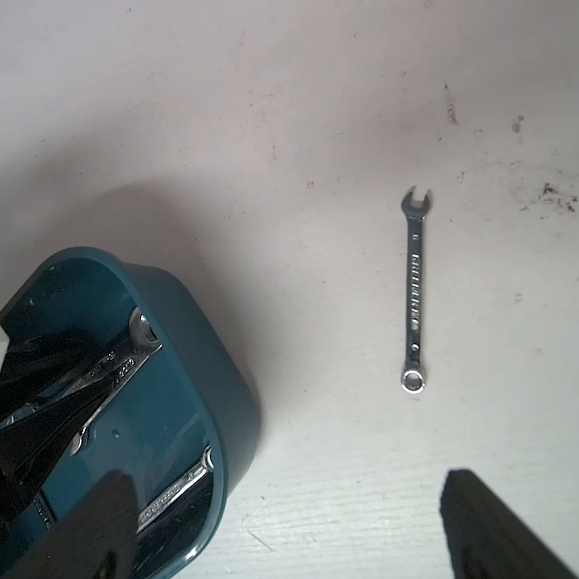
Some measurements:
(1) Point the gripper at the small wrench at (413, 211): going by the camera picture, up or down?
Solution: up
(2) What is the depth value of the small wrench at (413, 211)?
Solution: 21.6cm
(3) Where does the small wrench at (413, 211) sit, left or right, with respect to the gripper?
Solution: right
